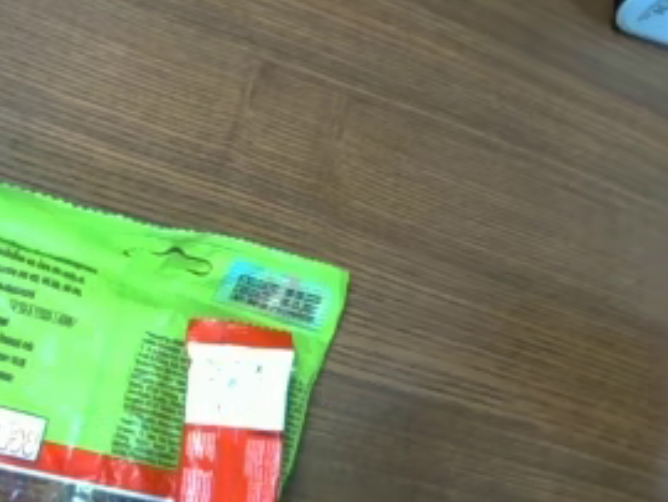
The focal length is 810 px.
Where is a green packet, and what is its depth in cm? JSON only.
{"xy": [25, 364], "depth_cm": 22.8}
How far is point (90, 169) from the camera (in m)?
0.268
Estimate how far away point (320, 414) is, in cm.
28.3
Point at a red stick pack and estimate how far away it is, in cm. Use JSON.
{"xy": [241, 354], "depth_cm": 24.6}
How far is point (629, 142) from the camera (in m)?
0.361
